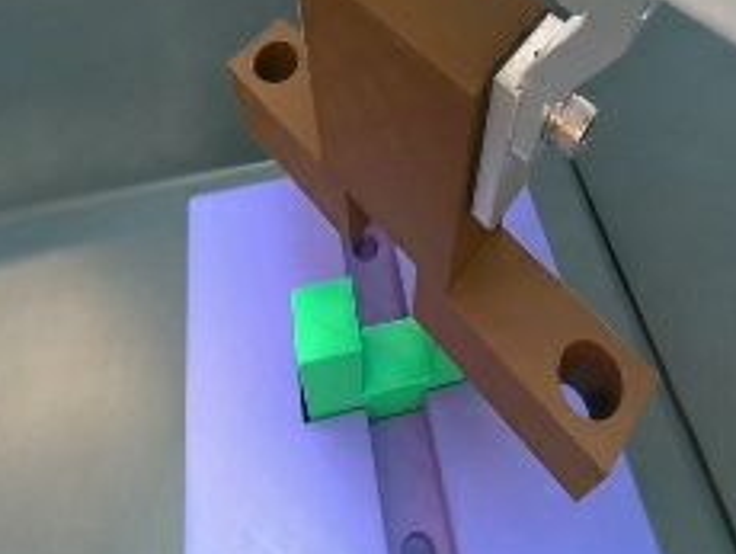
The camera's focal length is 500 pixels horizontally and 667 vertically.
How far does the green block seen at x=328, y=328 lie from the point of view of this shot? (in millimeters) Number only.
236
How far should the jaws open to grab the green block seen at x=328, y=328? (in millimeters) Number only.
29
